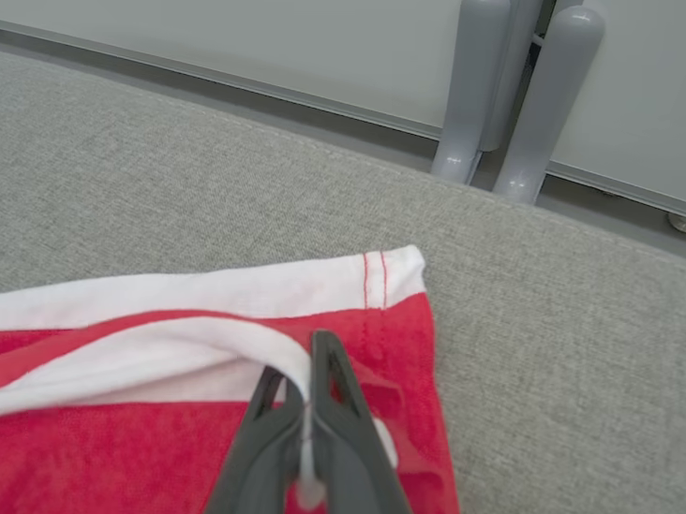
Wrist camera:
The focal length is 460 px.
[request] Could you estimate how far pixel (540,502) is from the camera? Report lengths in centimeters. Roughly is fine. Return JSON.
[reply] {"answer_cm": 11}
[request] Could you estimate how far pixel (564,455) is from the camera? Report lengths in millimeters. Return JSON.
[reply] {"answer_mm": 114}
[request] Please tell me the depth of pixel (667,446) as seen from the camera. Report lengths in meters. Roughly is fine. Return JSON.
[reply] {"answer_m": 0.11}
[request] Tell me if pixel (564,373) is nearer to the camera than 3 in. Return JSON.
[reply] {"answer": false}
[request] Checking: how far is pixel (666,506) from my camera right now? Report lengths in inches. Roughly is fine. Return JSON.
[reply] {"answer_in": 4}
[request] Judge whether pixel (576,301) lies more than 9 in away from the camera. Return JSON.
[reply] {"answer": false}
